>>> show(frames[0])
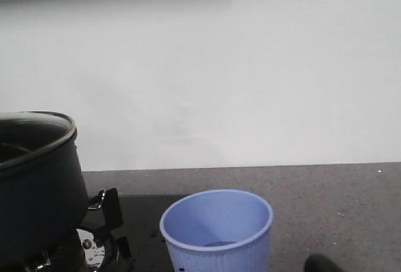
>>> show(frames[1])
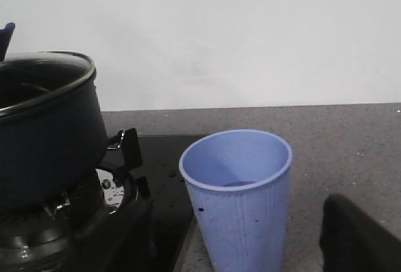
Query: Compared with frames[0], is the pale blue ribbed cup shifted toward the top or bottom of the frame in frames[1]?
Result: Top
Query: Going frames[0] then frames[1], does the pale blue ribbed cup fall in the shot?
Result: No
